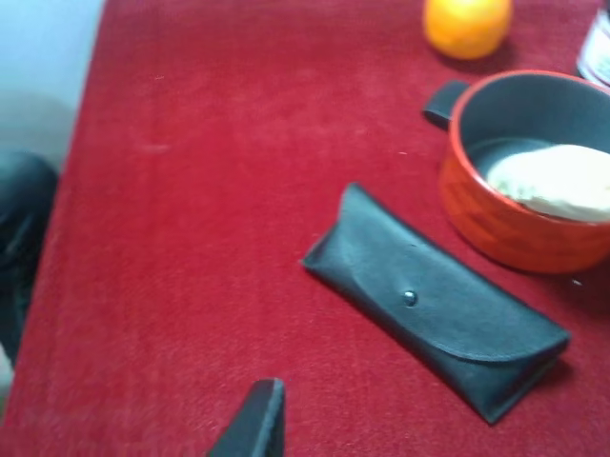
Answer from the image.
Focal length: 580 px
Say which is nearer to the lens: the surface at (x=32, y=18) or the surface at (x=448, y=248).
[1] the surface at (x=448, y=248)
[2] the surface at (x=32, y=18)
[1]
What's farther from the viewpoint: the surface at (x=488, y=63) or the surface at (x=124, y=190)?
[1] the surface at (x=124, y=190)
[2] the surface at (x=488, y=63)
[2]
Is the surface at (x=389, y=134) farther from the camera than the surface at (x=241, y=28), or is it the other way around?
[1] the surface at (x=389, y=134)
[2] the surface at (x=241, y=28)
[2]
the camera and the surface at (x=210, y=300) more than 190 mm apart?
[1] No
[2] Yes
[2]
